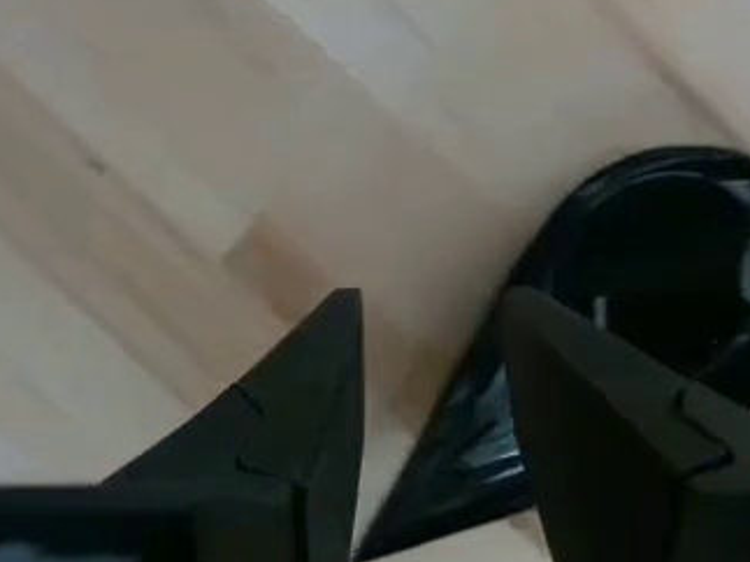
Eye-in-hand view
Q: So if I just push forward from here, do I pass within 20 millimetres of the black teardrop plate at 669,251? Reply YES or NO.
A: NO
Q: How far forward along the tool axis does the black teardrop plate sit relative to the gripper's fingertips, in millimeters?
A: 19 millimetres
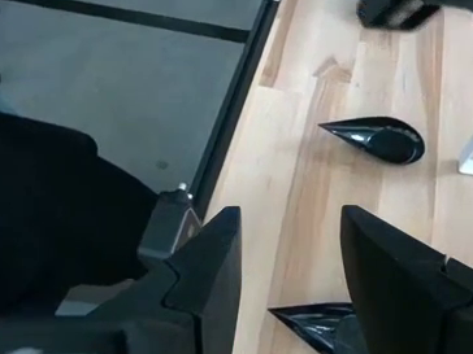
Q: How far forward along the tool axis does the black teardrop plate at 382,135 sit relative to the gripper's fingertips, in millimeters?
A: 263 millimetres
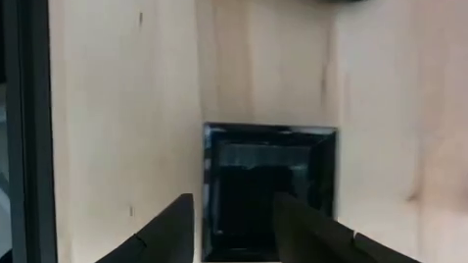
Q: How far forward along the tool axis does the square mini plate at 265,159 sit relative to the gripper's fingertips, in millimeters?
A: 39 millimetres
